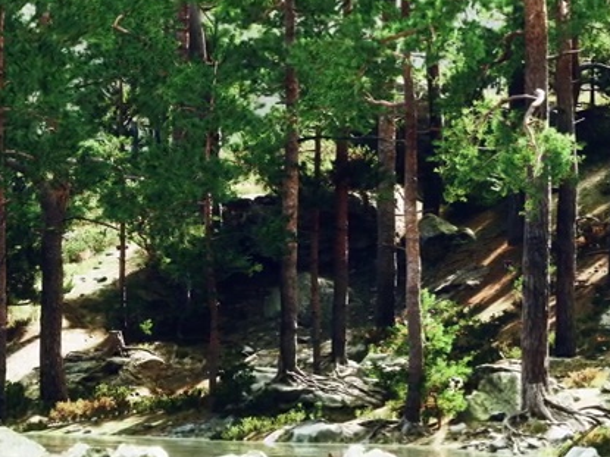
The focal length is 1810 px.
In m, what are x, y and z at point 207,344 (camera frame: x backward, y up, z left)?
(-41.88, -2.65, 2.18)

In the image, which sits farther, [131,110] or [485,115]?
[131,110]

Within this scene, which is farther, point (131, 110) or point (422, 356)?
point (131, 110)

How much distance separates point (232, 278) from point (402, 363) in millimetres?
9895

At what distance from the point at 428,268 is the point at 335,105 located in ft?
39.1

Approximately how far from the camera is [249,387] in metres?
36.1

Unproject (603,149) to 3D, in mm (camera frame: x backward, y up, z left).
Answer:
(-45253, 2010, -7508)

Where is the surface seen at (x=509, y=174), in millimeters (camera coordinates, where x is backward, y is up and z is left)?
(-29364, 888, -3316)

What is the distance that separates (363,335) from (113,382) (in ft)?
18.2

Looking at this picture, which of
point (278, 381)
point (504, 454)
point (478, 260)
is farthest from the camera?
point (478, 260)

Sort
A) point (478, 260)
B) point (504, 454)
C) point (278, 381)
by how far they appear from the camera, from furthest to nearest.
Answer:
point (478, 260) > point (278, 381) > point (504, 454)

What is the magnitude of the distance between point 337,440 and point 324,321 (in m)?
11.1

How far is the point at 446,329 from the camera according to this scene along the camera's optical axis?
1479 inches

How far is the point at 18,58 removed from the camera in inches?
1496

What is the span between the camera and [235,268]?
1513 inches

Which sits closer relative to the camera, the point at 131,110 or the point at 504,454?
the point at 504,454

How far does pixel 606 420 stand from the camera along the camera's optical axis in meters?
30.7

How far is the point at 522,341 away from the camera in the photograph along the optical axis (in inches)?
1256

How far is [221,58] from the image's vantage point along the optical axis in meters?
37.9

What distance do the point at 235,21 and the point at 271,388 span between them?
7.93 m

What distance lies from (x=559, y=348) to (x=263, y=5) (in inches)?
365

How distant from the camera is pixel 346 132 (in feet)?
119

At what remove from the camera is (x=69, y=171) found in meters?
38.4
